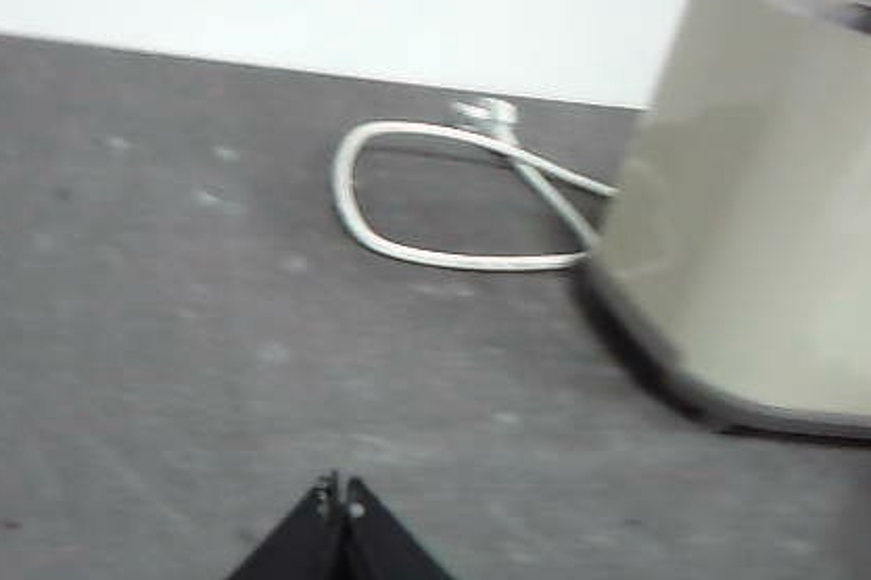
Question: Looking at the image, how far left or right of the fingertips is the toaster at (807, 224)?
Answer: 6.9 inches right

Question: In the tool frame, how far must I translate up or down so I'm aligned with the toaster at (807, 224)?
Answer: 0.9 inches down

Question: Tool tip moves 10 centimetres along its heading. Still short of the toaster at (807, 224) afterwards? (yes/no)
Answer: yes

